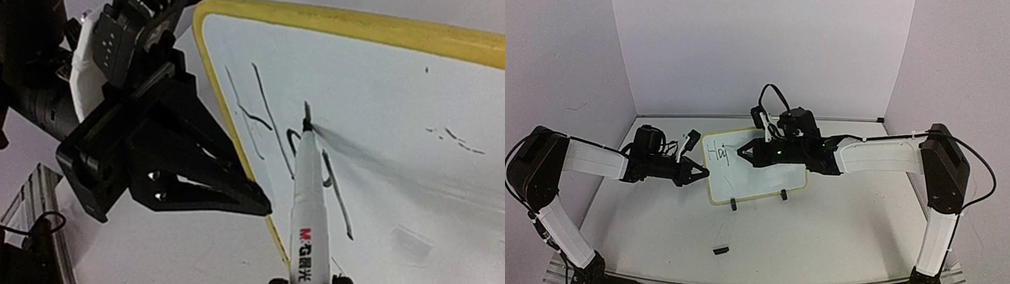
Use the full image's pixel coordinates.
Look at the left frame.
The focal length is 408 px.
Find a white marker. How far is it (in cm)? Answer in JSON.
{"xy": [308, 217], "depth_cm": 10.8}
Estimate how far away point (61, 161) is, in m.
0.176
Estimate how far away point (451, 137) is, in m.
0.096
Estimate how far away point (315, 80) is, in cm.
12.4
